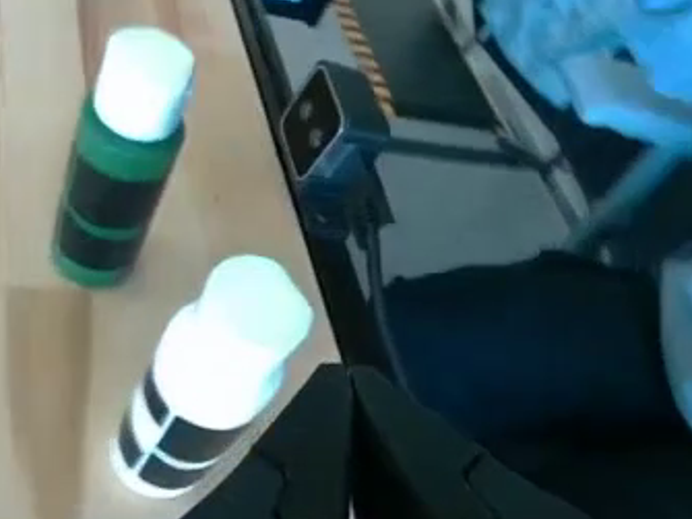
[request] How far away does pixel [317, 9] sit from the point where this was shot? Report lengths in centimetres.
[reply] 75.8 centimetres.
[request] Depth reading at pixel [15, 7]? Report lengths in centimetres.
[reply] 32.3 centimetres.
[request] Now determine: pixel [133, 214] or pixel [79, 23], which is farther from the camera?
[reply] Pixel [79, 23].
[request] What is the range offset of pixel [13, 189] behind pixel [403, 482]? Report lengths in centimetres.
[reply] 19.3 centimetres.
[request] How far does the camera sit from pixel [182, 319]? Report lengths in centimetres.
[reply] 16.7 centimetres.
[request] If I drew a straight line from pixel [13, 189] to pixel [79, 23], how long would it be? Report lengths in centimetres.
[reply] 12.0 centimetres.
